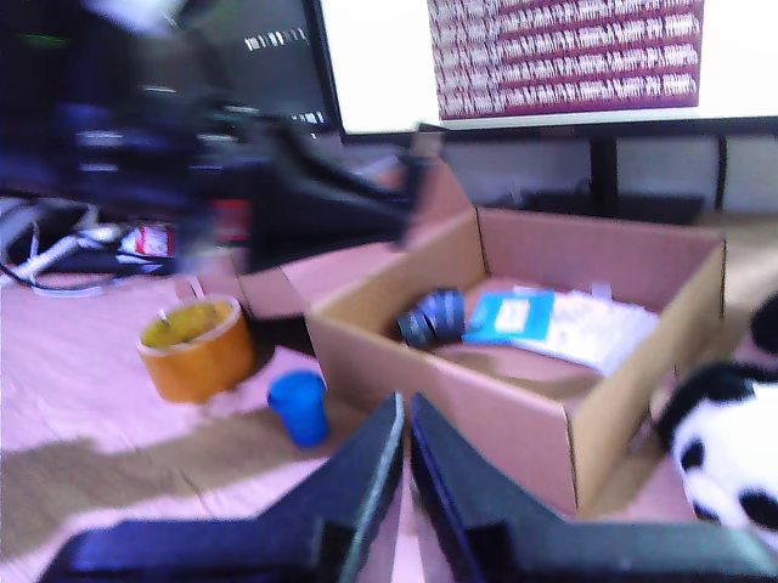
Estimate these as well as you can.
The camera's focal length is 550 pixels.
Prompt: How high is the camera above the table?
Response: 24.6 cm

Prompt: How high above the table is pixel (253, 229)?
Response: 17.0 cm

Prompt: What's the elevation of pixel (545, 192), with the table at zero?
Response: 0.0 cm

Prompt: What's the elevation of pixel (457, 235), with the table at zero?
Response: 5.4 cm

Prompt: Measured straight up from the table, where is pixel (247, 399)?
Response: 0.0 cm

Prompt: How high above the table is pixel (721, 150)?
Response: 4.6 cm

